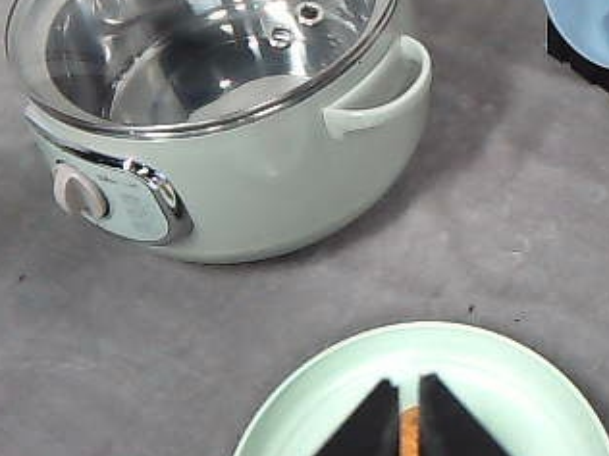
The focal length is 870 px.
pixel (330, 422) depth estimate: 48 cm
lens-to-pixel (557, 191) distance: 55 cm
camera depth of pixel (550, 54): 63 cm
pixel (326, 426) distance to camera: 48 cm
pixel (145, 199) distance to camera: 50 cm
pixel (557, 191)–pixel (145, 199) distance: 26 cm
